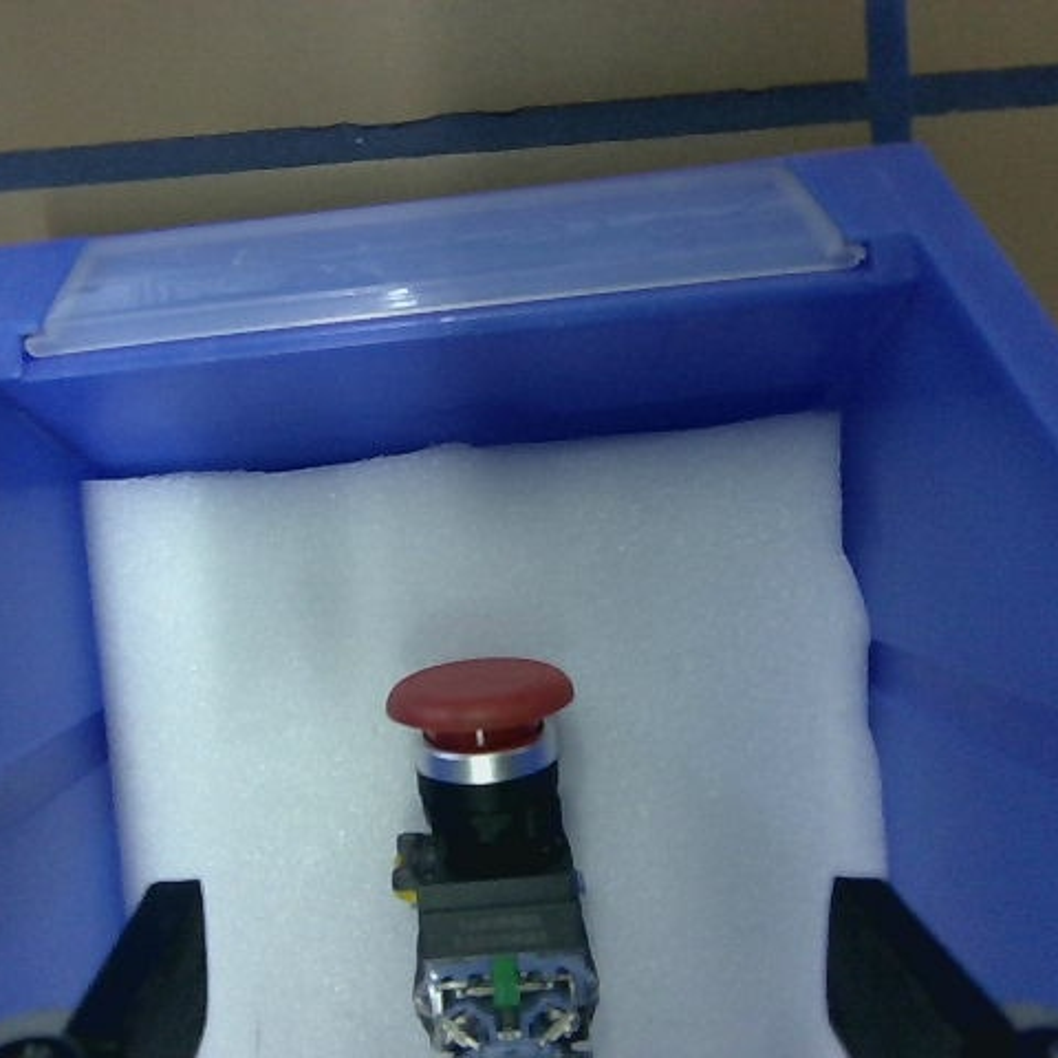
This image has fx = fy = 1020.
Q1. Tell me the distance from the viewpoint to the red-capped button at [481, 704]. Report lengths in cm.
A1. Roughly 19.7 centimeters.

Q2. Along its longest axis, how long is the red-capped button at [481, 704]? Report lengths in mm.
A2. Roughly 36 millimeters.

